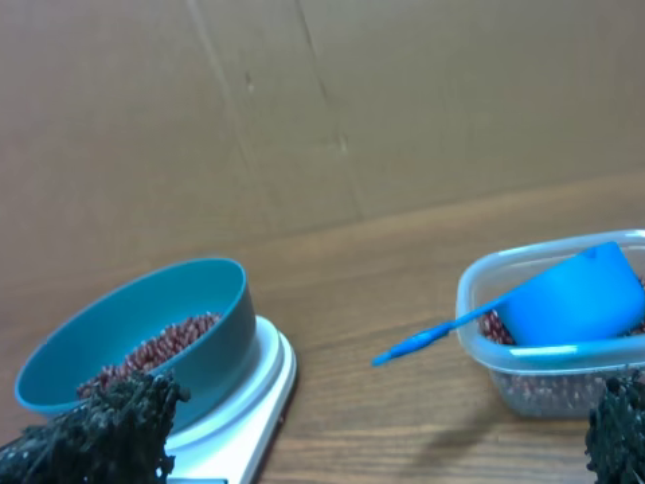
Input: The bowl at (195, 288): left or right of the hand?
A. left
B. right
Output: A
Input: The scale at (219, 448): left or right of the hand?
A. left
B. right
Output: A
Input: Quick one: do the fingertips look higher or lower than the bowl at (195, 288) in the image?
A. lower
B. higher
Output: A
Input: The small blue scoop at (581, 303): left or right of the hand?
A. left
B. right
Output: B
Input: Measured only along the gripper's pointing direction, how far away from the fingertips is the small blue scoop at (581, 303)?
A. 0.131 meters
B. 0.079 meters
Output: A
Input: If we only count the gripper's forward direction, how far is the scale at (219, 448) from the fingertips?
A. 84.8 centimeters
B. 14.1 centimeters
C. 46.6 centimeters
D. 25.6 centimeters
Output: B
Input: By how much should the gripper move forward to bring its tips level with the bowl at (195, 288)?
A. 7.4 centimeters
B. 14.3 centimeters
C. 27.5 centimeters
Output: C
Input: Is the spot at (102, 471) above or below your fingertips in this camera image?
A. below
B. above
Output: A
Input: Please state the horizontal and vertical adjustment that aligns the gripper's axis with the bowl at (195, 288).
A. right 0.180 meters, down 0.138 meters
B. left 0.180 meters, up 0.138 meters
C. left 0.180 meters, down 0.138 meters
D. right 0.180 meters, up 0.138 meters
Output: C
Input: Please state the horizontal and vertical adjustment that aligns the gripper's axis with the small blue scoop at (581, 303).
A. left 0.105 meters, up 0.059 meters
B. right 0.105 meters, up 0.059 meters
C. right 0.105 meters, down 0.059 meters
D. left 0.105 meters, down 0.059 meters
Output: C
